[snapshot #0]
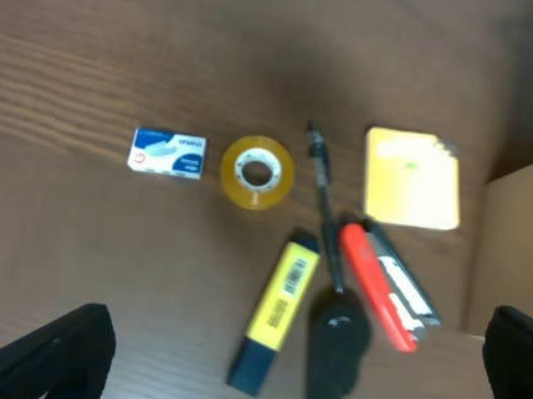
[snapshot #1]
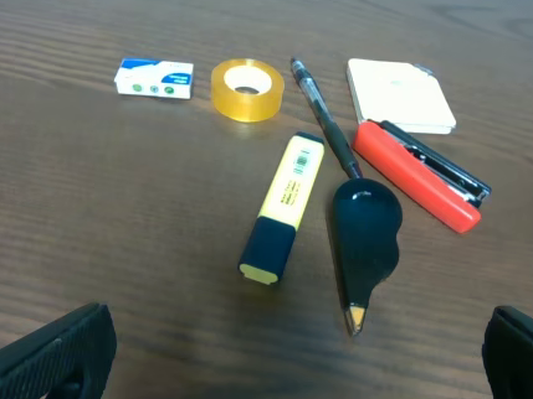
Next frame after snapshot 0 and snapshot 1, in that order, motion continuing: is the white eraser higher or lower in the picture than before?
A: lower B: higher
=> B
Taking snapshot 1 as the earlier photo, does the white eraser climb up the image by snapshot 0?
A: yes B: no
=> B
